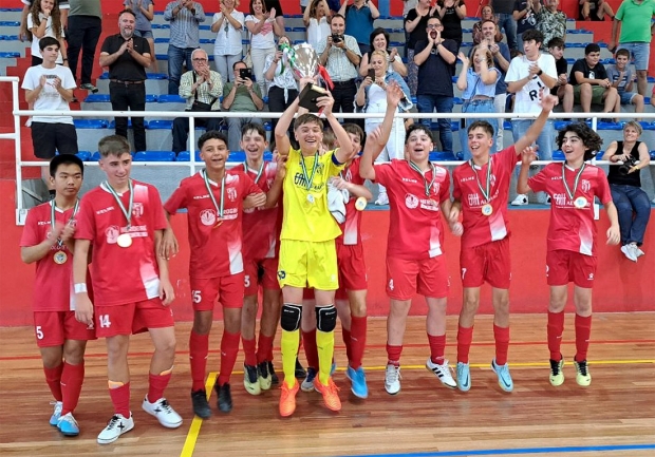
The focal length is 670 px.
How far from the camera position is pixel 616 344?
6531mm

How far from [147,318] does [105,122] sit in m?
5.41

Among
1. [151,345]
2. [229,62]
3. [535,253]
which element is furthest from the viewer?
[229,62]

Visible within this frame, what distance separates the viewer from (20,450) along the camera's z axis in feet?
13.6

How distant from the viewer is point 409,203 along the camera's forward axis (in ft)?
16.5

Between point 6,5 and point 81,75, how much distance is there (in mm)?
4759

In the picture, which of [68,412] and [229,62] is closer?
[68,412]

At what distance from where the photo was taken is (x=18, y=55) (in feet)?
34.9

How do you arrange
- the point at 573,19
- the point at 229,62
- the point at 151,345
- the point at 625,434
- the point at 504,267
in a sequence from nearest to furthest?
the point at 625,434 < the point at 504,267 < the point at 151,345 < the point at 229,62 < the point at 573,19

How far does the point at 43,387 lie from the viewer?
5.32m

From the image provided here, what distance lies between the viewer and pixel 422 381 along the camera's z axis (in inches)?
212

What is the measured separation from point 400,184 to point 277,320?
1.45 meters

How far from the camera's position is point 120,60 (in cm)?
856

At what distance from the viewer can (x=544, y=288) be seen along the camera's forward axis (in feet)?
25.7

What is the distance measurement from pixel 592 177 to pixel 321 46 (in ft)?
16.4

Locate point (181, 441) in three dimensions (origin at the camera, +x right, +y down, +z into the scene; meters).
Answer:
(-0.93, 1.36, 4.23)

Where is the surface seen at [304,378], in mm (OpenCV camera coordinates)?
(-186, 1227, 5438)

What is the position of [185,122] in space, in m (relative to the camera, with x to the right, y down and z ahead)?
(-1.81, -1.35, 8.47)

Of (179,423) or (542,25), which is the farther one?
(542,25)

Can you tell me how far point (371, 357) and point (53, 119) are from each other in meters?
4.41

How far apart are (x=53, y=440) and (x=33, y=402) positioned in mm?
816

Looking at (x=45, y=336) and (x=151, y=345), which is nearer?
(x=45, y=336)

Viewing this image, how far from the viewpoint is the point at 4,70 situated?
1009 cm
